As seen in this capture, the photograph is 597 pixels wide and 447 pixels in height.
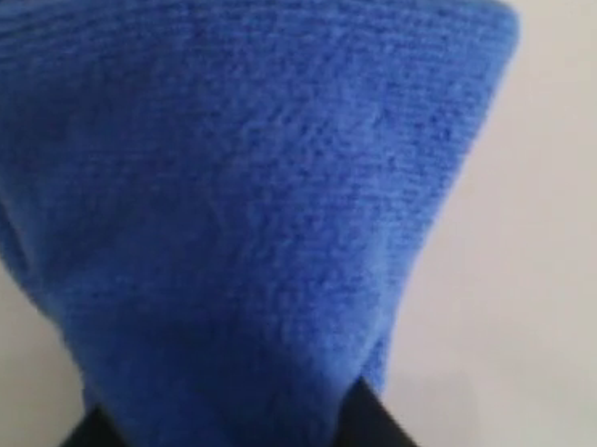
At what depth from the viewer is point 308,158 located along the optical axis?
81 millimetres

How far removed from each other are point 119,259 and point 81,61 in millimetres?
21

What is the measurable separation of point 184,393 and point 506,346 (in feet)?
0.258

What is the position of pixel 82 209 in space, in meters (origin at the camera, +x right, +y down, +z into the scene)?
(-0.023, -0.001, 0.082)

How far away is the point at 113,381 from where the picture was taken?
8.3 centimetres

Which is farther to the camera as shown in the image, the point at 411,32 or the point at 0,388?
the point at 0,388

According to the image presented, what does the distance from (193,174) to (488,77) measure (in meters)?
0.037

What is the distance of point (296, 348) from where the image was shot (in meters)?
0.084

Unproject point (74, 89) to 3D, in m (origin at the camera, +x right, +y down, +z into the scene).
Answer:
(-0.023, -0.014, 0.079)

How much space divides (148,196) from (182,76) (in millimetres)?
13

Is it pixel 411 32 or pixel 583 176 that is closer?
pixel 411 32

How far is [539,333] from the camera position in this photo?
0.478 ft

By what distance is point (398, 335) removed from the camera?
0.465 feet

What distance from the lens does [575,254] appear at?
0.481ft

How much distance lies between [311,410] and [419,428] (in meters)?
0.062

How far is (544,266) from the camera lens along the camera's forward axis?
0.146 meters

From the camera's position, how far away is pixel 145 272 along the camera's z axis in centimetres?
8.1

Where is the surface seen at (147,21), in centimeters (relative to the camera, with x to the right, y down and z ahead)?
(-1.5, -2.0, 7.7)

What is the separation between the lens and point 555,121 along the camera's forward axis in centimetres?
14.5

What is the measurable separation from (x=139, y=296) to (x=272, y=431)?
2.0cm

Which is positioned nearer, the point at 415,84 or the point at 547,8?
the point at 415,84
